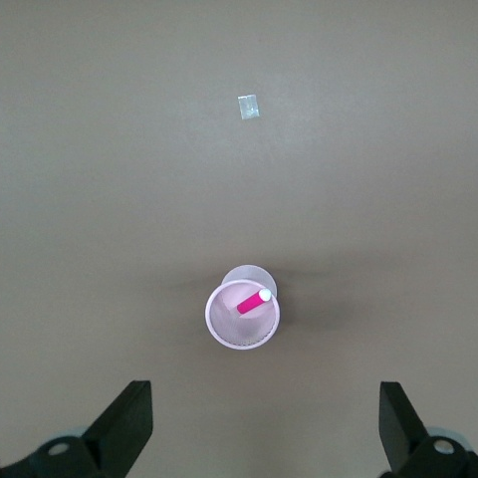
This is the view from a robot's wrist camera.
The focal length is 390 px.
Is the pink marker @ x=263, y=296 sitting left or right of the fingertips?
left

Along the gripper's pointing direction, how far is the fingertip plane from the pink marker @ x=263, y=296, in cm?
29.2

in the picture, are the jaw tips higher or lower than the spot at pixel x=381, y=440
higher

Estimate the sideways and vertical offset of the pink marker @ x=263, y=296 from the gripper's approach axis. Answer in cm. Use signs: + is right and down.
[-2.4, 2.6]

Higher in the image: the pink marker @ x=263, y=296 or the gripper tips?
the pink marker @ x=263, y=296

